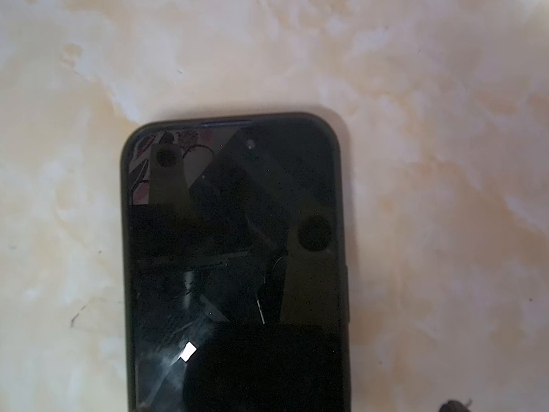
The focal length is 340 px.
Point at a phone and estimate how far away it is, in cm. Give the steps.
Position in the image: (235, 267)
Edge pixels: (126, 336), (346, 328)
Size in pixels = sqrt((346 - 126)^2 + (336 - 328)^2) = 220 px
True size ≈ 7.4 cm
Distance = focal length * true size / size in pixels = 340 * 7.4 / 220 = 11.4 cm
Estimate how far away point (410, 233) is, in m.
0.119
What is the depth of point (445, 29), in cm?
12.0
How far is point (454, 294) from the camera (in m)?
0.117
